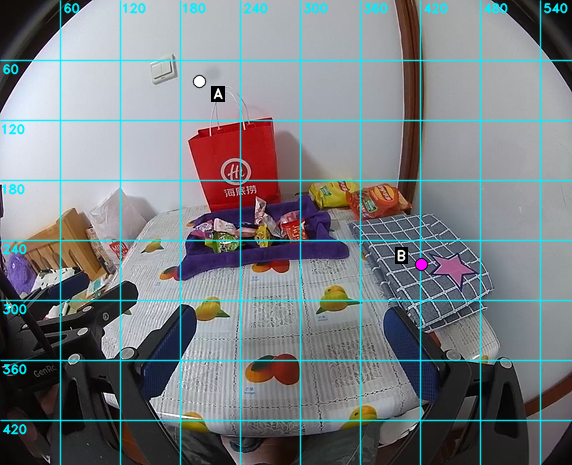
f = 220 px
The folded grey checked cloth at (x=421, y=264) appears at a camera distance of 403 millimetres.
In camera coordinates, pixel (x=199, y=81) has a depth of 490 millimetres.
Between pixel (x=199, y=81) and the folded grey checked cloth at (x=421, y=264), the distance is 775 millimetres.
